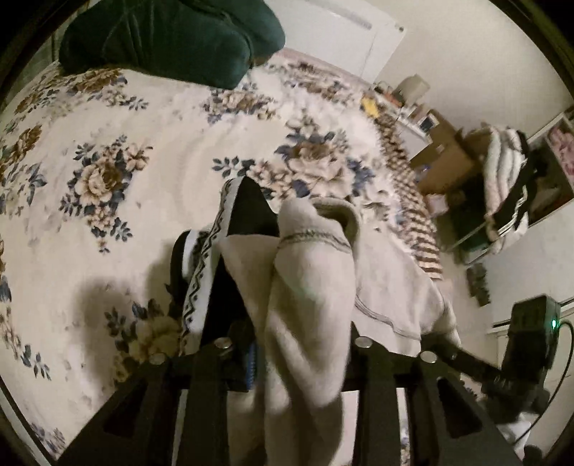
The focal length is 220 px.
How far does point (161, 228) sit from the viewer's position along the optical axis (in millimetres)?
269

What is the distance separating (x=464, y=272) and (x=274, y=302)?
2272mm

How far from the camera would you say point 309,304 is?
7.9cm

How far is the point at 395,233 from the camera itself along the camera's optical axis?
1.603 feet

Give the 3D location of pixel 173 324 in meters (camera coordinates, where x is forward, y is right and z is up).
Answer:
(0.234, -0.143, -0.106)

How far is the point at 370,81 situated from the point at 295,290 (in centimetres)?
144.3

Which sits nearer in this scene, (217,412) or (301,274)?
(217,412)

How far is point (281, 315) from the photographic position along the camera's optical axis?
0.283 feet

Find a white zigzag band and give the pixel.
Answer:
[208,272]

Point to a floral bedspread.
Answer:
[144,161]

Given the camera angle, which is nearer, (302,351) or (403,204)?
(302,351)

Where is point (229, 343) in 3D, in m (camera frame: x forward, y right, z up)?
(0.083, -0.024, -0.044)

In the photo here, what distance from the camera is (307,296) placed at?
8.0cm

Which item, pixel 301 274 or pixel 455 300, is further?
pixel 455 300

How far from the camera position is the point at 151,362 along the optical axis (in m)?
0.066

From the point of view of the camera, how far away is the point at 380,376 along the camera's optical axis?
0.060 metres

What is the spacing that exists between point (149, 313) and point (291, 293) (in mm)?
236

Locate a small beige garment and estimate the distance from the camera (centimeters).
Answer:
[316, 287], 8.0 centimeters

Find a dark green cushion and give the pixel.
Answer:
(172, 36)

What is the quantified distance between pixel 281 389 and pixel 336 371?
2.5cm

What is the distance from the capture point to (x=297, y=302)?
8.3 cm
